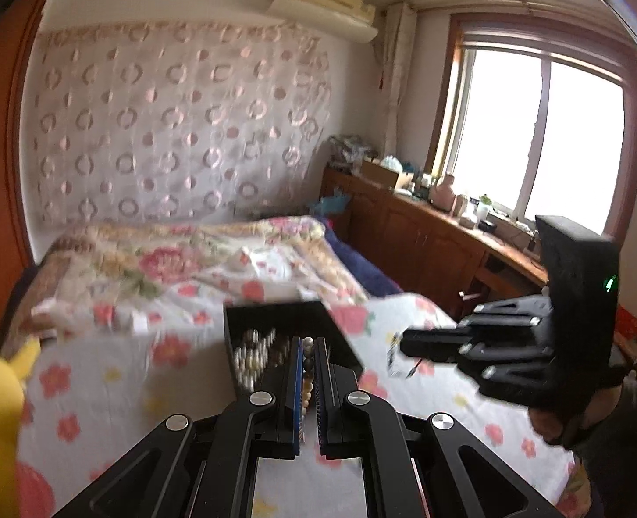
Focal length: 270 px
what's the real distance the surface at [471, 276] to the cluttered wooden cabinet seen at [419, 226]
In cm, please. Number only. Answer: 44
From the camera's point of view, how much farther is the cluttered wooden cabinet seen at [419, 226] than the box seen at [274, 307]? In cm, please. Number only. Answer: 120
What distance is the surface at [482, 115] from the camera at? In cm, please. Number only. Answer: 152
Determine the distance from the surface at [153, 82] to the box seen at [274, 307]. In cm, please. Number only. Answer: 187
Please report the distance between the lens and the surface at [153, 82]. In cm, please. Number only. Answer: 126
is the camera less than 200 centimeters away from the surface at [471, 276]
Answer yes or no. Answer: Yes
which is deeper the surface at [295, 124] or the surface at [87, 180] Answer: surface at [295, 124]
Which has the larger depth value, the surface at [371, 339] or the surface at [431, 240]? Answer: surface at [431, 240]
